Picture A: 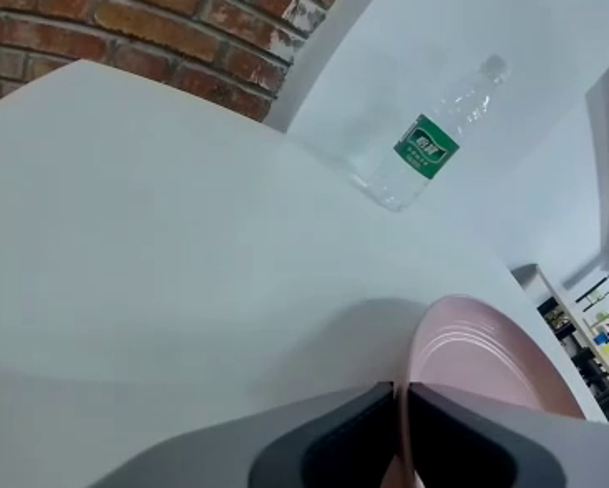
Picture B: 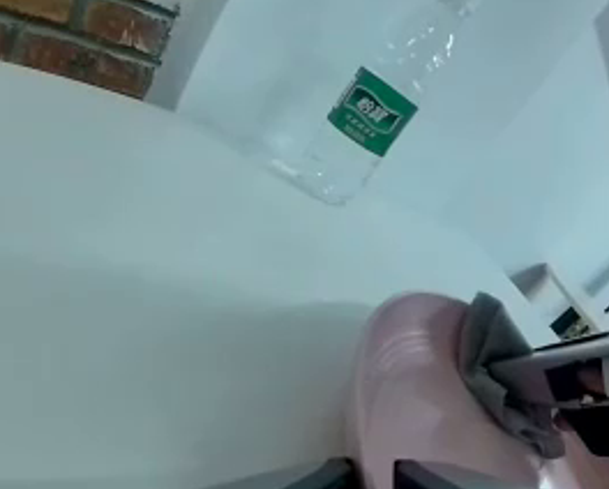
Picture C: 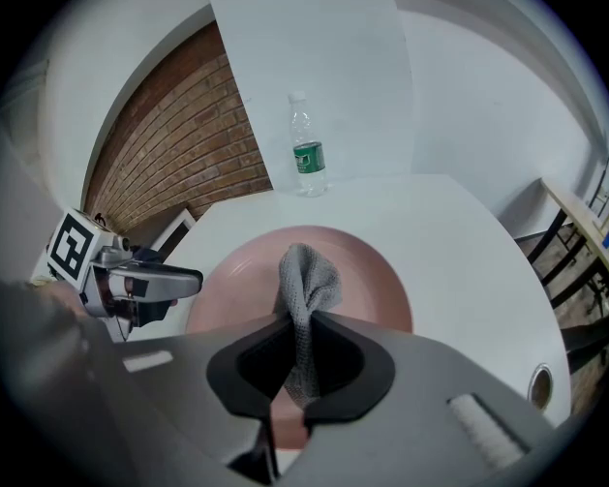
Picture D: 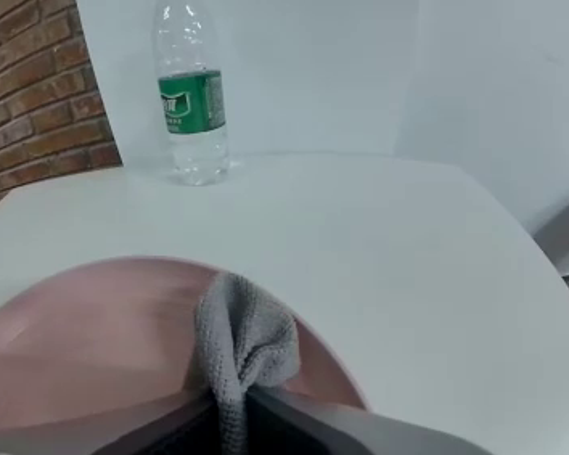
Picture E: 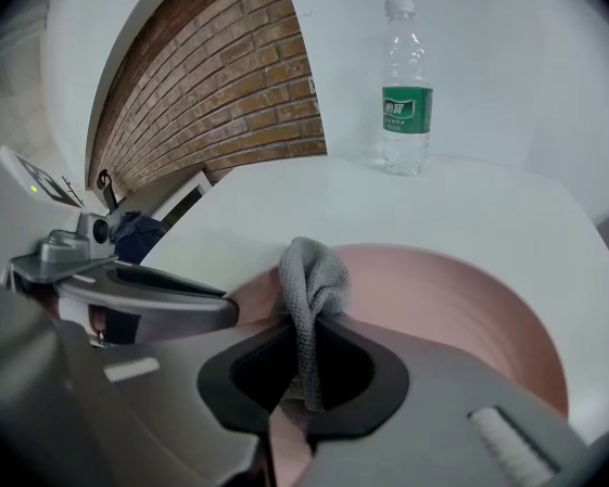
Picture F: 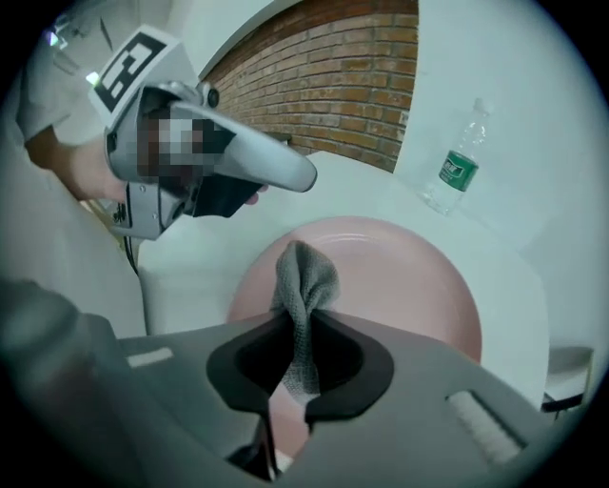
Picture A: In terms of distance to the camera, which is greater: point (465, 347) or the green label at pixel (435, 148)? Given point (465, 347) and the green label at pixel (435, 148), the farther one from the lens is the green label at pixel (435, 148).
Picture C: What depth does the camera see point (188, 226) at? Looking through the camera, point (188, 226) is about 30.3 in away.
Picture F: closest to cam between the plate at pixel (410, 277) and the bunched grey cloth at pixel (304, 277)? Weighing the plate at pixel (410, 277) against the bunched grey cloth at pixel (304, 277) for camera distance, the nearer is the bunched grey cloth.
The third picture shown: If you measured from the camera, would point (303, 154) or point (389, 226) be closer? Of the two, point (303, 154) and point (389, 226), the one nearest the camera is point (389, 226).
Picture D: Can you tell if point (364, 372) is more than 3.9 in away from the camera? yes
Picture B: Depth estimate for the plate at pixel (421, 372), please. The distance between the lens and the plate at pixel (421, 372) is 7.3 in.
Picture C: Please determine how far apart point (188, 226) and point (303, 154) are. Taking depth into account, point (188, 226) and point (303, 154) are 34.5 in apart.
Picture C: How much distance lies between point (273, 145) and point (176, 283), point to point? Between point (273, 145) and point (176, 283), the distance is 14.8 in.
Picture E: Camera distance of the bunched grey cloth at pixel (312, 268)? The distance between the lens and the bunched grey cloth at pixel (312, 268) is 4.2 in.
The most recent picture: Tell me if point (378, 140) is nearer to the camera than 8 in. no
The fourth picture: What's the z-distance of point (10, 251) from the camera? In camera coordinates, point (10, 251) has a depth of 6.9 in.
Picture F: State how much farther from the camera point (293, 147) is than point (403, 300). The distance from the camera to point (293, 147) exceeds that to point (403, 300) by 25.0 in.
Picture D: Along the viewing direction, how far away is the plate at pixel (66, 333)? The plate at pixel (66, 333) lies at roughly 4.2 in from the camera.
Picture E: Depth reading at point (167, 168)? Seen from the camera, point (167, 168) lies at a depth of 30.8 in.
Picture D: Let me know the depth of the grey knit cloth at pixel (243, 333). The camera is separated from the grey knit cloth at pixel (243, 333) by 3.7 in.
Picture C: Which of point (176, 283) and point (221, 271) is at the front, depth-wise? Comparing how far point (176, 283) and point (221, 271) are from the camera, the nearer is point (176, 283).
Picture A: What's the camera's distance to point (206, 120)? In camera coordinates, point (206, 120) has a depth of 10.0 in.
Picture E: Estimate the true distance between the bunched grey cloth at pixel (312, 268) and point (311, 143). From the bunched grey cloth at pixel (312, 268) to point (311, 143) it is 19.7 in.
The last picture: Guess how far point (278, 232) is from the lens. In camera coordinates, point (278, 232) has a depth of 8.6 in.
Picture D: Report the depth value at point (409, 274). Along the camera's viewing axis, point (409, 274) is 7.4 in out.
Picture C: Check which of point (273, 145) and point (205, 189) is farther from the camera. Of point (273, 145) and point (205, 189), the one farther from the camera is point (205, 189).
